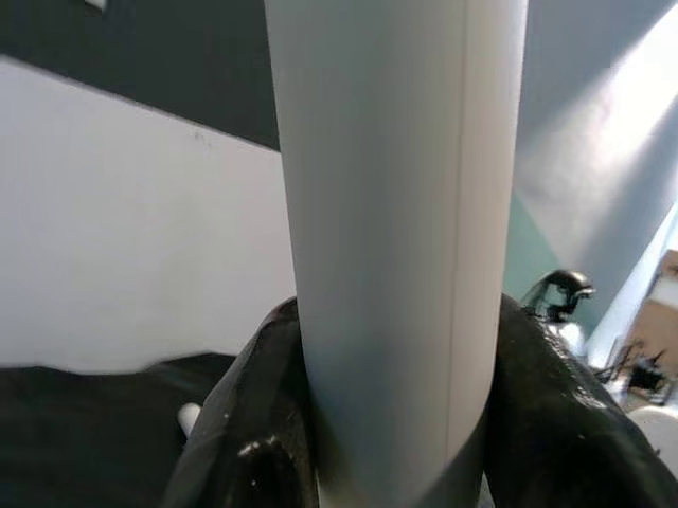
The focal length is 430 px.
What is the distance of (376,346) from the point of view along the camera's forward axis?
0.197 feet

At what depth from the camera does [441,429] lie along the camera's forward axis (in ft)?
0.206

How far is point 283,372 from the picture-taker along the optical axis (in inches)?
2.50

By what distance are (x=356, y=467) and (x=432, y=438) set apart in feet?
0.044

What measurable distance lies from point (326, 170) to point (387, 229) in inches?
0.44

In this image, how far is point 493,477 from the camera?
6.3cm

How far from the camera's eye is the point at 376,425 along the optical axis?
64mm

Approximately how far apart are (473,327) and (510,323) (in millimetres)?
14

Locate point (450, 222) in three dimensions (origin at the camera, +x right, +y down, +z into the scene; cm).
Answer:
(1.4, -0.4, 5.6)

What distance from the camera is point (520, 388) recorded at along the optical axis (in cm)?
6.1

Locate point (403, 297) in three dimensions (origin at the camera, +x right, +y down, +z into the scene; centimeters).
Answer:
(0.8, 0.6, 5.8)

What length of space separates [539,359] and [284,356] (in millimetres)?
38

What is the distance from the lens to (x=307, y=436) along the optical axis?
6.6 cm

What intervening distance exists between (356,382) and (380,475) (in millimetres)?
16

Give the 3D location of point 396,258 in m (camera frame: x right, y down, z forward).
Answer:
(0.007, 0.001, 0.057)

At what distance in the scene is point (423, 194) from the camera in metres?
0.055

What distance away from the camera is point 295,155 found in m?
0.060
